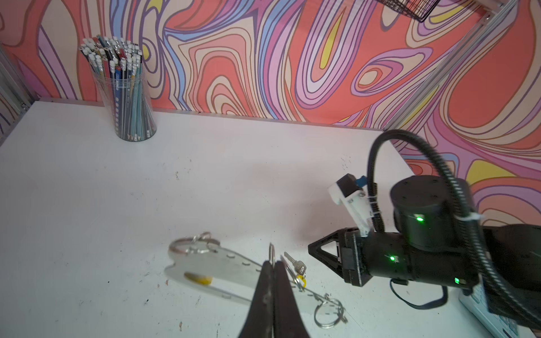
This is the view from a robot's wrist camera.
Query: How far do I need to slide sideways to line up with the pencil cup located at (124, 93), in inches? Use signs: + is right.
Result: -11.1
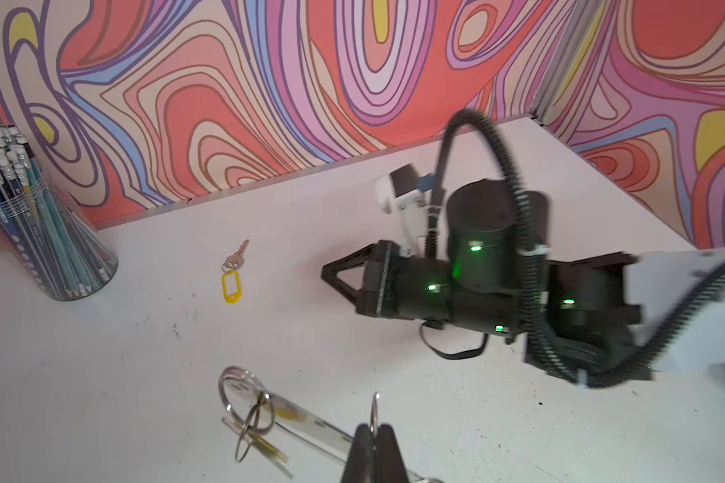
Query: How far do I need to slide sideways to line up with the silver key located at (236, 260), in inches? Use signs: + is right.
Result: -7.6
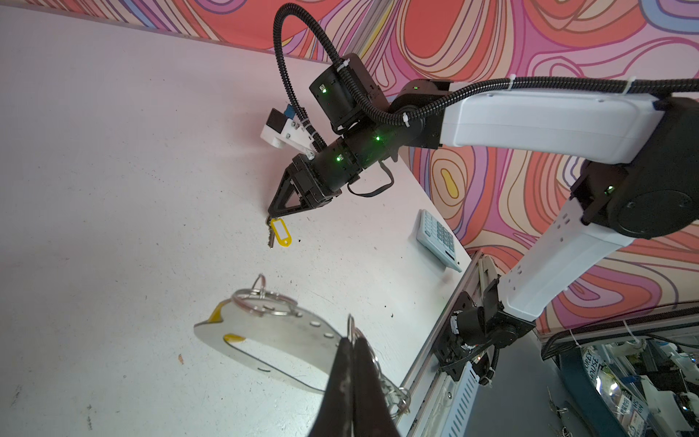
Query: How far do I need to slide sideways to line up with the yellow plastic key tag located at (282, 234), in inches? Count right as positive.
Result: -4.2
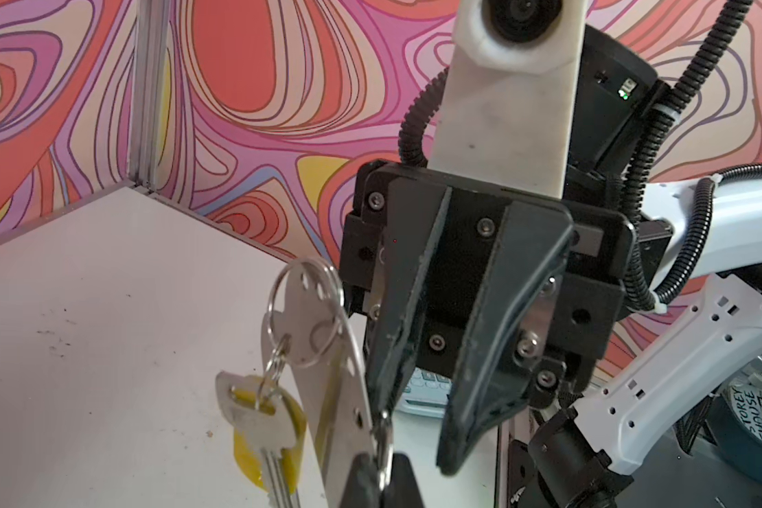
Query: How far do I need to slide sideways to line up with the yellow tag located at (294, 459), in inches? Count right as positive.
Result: -1.0
